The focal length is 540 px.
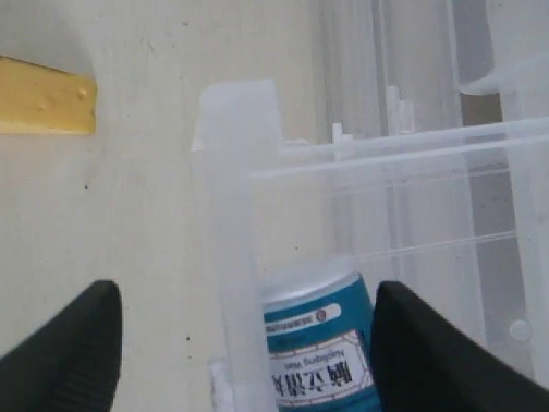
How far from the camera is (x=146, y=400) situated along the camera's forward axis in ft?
1.02

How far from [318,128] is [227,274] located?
11.6cm

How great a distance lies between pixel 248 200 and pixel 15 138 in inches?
5.62

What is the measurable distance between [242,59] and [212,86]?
0.03 m

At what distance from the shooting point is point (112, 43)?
0.33m

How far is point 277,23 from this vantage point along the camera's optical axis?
36.5cm

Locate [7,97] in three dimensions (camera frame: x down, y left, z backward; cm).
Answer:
(-5.6, 13.9, -27.4)

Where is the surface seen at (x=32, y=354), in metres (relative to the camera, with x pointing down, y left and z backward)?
(0.023, 0.038, -0.084)

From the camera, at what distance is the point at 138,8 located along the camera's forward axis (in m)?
0.34

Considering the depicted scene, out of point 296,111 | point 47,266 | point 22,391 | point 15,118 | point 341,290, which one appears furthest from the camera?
point 296,111

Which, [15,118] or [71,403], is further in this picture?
[15,118]

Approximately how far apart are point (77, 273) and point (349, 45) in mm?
221

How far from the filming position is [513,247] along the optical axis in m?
0.22

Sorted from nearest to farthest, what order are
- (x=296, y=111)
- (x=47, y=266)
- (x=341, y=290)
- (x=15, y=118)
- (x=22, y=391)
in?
(x=22, y=391), (x=341, y=290), (x=15, y=118), (x=47, y=266), (x=296, y=111)

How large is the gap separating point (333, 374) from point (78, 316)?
3.16 inches

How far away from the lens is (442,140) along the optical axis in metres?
0.24

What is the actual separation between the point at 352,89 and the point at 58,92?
0.608ft

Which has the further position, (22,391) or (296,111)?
(296,111)

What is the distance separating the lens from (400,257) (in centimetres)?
30.0

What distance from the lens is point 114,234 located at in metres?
0.32

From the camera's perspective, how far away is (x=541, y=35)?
18.9 cm

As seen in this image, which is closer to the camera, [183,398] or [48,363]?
[48,363]

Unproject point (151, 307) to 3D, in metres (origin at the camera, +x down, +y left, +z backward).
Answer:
(0.060, 0.072, -0.318)
